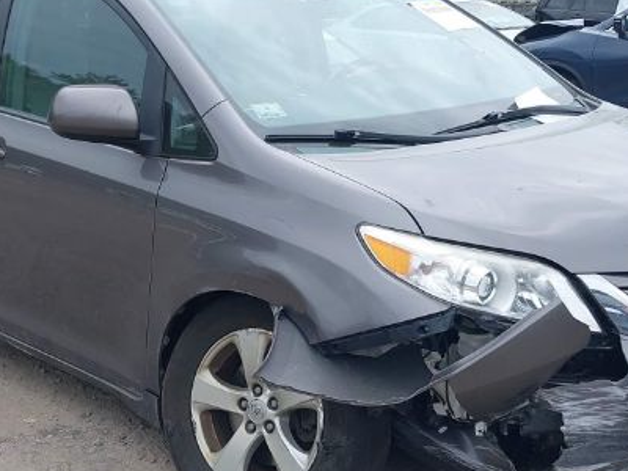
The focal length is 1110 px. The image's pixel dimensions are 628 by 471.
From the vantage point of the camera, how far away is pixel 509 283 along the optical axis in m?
3.09

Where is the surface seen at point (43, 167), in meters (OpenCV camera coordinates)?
(-1.00, -0.25, 4.05)

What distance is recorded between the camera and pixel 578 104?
445cm

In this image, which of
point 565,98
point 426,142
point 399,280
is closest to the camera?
point 399,280

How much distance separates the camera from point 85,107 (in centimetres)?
357

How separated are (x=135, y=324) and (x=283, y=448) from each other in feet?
2.36

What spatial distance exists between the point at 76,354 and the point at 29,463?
0.43m

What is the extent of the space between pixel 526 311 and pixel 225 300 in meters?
0.96

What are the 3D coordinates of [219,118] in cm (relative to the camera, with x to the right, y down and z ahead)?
(-31, -38, 358)

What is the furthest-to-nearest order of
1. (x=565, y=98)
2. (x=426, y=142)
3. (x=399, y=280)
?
(x=565, y=98) > (x=426, y=142) > (x=399, y=280)

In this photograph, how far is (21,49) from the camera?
14.2ft

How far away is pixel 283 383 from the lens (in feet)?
10.2

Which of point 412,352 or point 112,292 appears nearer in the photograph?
point 412,352

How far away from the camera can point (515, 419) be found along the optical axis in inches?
125

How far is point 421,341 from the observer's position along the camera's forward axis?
10.3 ft

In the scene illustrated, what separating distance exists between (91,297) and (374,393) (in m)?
1.31

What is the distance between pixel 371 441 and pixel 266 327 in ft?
1.52

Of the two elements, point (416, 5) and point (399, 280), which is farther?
point (416, 5)

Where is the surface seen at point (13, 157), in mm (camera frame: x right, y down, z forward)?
(-1149, -297, 4179)

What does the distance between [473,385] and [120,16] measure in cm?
190

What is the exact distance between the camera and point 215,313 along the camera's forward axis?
138 inches

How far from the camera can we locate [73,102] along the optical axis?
11.8ft

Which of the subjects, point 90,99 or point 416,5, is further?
point 416,5
